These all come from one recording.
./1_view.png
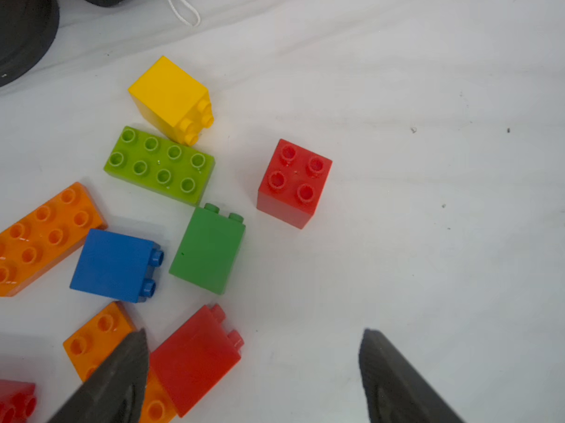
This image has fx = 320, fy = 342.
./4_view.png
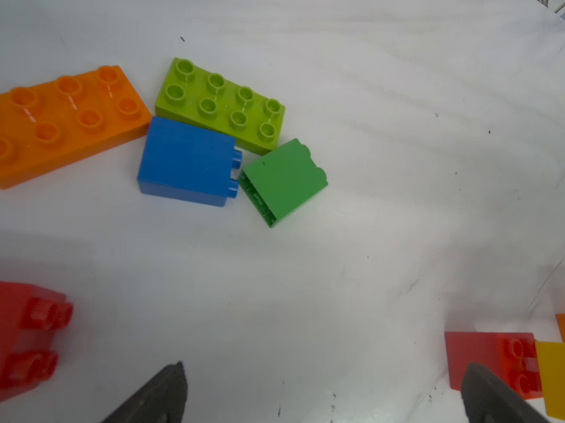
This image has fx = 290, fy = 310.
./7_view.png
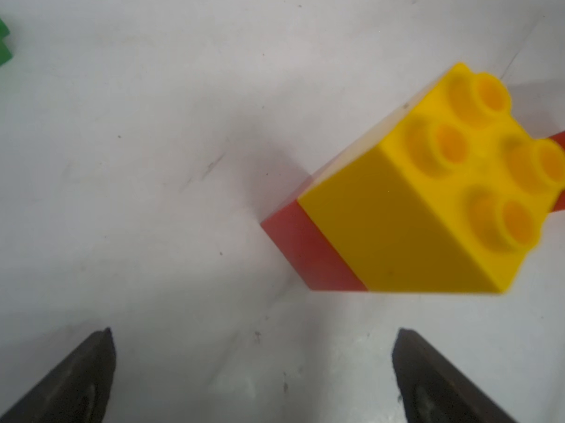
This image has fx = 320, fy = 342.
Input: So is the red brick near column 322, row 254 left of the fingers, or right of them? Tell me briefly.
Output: Easy: right.
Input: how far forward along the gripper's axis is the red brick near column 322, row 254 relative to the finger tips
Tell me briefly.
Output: About 0.4 in, forward only.
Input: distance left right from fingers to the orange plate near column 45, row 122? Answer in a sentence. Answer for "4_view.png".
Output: It comes to 4.5 in to the left.
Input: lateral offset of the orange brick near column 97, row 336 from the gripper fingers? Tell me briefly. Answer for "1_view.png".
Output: 3.3 in to the left, roughly.
